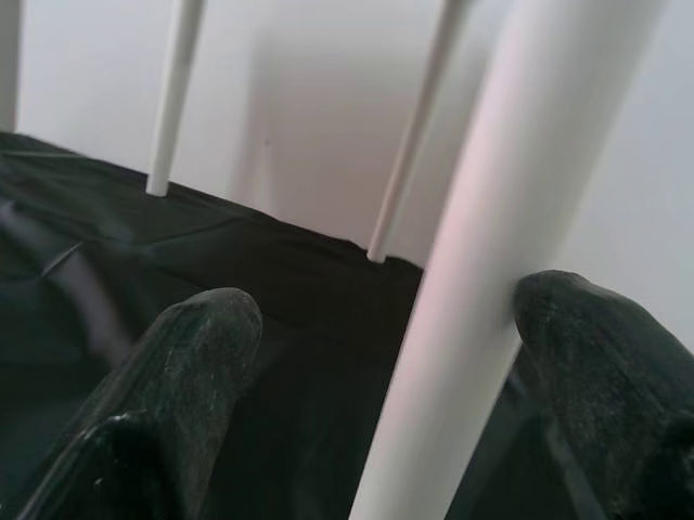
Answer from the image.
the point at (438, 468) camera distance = 113 millimetres
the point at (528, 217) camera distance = 94 millimetres
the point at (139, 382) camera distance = 62 millimetres
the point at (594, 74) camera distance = 85 millimetres
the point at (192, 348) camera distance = 70 millimetres
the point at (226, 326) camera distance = 83 millimetres
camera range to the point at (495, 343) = 103 millimetres
